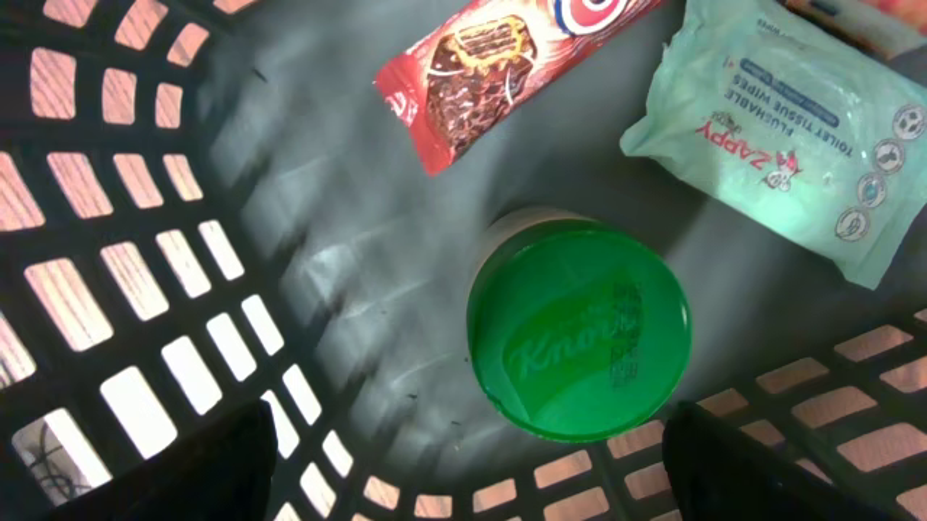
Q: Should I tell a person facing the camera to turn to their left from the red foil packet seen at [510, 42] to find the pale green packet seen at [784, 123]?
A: Yes.
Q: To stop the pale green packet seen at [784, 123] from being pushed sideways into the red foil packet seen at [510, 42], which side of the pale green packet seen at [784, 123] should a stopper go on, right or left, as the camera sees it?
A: Left.
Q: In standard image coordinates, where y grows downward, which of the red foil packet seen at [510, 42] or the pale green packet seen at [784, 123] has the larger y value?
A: The pale green packet.
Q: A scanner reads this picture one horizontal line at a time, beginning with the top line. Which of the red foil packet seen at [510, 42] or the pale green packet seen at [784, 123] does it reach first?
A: The red foil packet.
